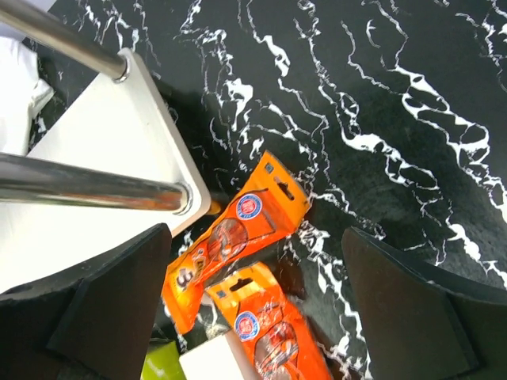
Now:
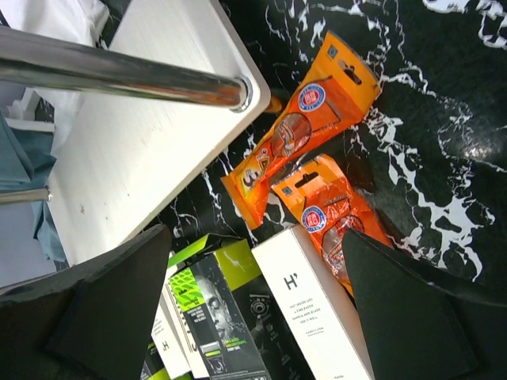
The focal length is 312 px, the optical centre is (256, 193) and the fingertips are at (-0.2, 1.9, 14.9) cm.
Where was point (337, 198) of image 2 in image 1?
[270, 305]
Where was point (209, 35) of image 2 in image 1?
[155, 141]
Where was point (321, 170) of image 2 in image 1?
[255, 277]
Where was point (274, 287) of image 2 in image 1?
out of view
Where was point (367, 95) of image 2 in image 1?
[298, 210]
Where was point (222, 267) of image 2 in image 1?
[144, 378]
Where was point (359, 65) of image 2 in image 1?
[292, 183]
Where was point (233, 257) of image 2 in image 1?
[158, 366]
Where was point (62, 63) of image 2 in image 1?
out of view
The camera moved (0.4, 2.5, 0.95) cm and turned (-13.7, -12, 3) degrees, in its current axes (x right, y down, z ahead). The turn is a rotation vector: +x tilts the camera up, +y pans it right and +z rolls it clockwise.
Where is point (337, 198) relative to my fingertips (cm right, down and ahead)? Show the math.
In image 1: (270, 305)
Lens distortion: small
Without the rotation = (270, 305) rotated by (13.7, 12, -3) degrees = (339, 226)
Parallax in y = 226 - 198 = 28 px
Pixels from centre = 226 - 193 = 33 px
Depth = (focal length * move down - pixels from centre * move ahead) / parallax = (312 * 2.5 - 33 * 0.95) / 28 = (780 - 31.35) / 28 = 748.65 / 28 = 26.7 cm
Right of the camera = (x - centre x) * depth / focal length = (337 - 256) * 26.7 / 312 = 6.9 cm
Down from the camera = (y - centre y) * depth / focal length = (198 - 193) * 26.7 / 312 = 0.4 cm
From the fingertips = (right, down, depth) - fingertips = (6.9, 0.4, 26.7) - (-0.2, 1.9, 14.9) = (7.1, -1.5, 11.8) cm
Between the fingers? no
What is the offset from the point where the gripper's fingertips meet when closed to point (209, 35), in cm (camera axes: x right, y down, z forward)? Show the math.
In image 1: (155, 141)
Lens distortion: small
Without the rotation = (155, 141) rotated by (13.7, 12, -3) degrees = (215, 68)
Parallax in y = 68 - 35 = 33 px
Pixels from centre = 68 - 193 = -125 px
Depth = (focal length * move down - pixels from centre * move ahead) / parallax = (312 * 2.5 - (-125) * 0.95) / 33 = (780 - (-118.75)) / 33 = 898.75 / 33 = 27.2 cm
Right of the camera ≈ -4.2 cm
Down from the camera ≈ -14.0 cm
From the fingertips = (right, down, depth) - fingertips = (-4.2, -14.0, 27.2) - (-0.2, 1.9, 14.9) = (-4.0, -15.9, 12.3) cm
Between the fingers? no
